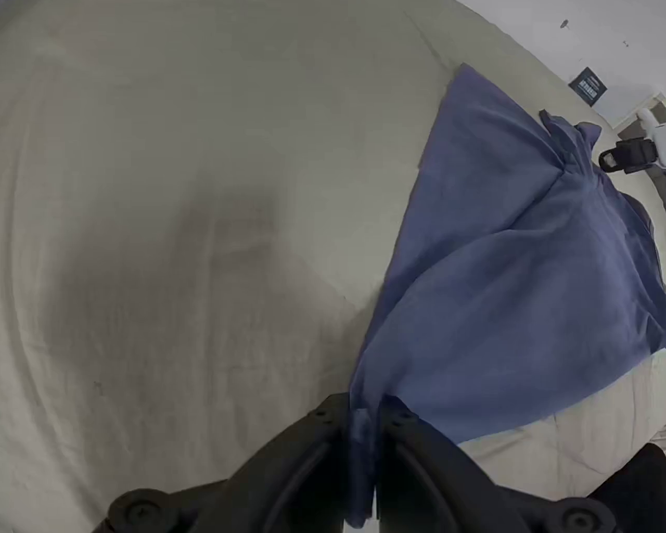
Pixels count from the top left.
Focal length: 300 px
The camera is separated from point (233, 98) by 0.167 meters.
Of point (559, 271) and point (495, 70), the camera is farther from point (495, 70).
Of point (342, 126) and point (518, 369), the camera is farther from point (342, 126).
